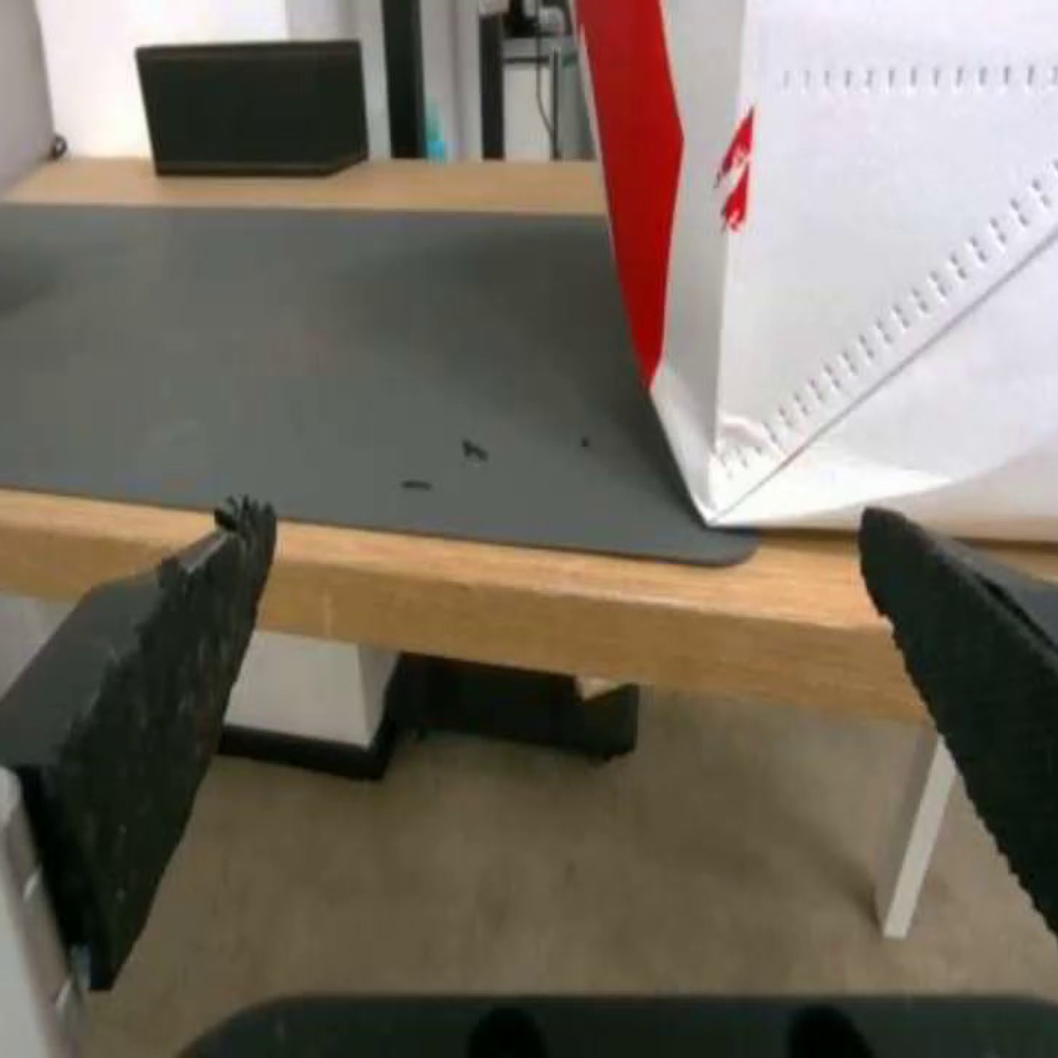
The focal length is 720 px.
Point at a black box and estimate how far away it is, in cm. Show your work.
Position in the image: (232, 108)
Edge pixels: (147, 113), (365, 106)
Size in pixels = √((365 - 147)² + (113 - 106)²) = 218 px
True size ≈ 22.6 cm
Depth = focal length × true size / size in pixels = 720 × 22.6 / 218 = 74.6 cm
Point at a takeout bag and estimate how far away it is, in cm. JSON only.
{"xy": [919, 225], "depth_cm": 18.2}
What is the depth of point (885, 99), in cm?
17.7
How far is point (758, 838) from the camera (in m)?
1.086
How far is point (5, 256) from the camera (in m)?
0.523
